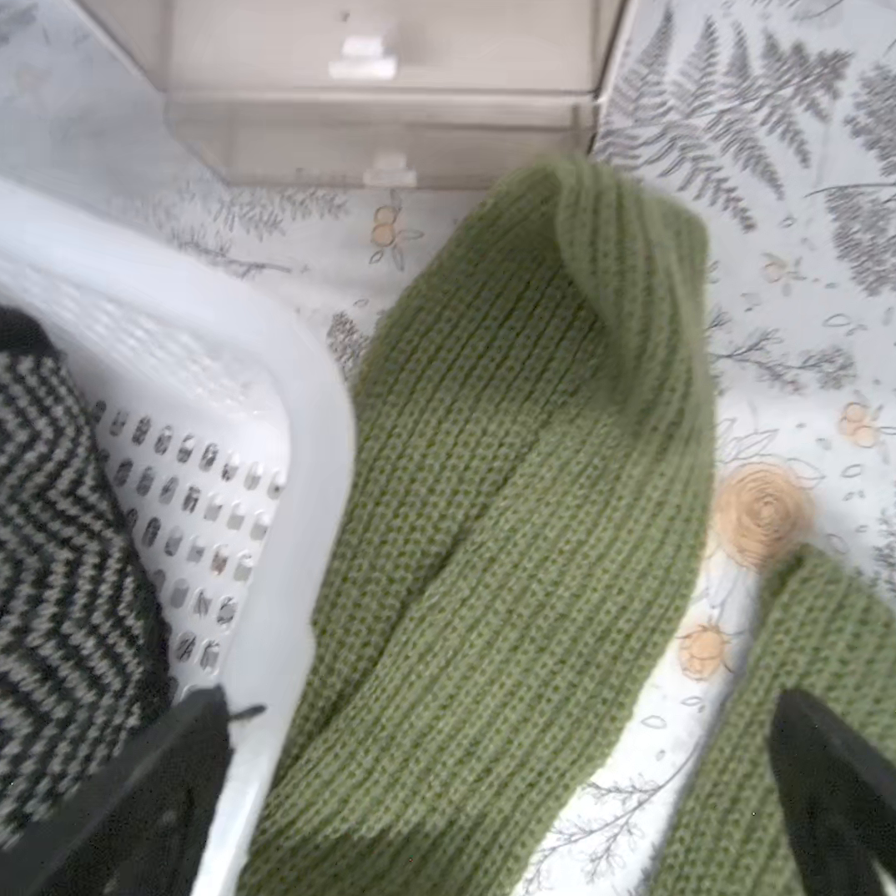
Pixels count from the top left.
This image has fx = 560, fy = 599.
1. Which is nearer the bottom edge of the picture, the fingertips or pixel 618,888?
Pixel 618,888
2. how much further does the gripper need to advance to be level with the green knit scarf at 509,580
10.6 cm
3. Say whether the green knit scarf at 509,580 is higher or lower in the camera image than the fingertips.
Higher
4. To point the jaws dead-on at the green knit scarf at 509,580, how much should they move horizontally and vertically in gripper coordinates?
Right: 0.3 cm and down: 7.0 cm
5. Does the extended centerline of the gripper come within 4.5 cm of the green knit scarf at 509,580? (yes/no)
No
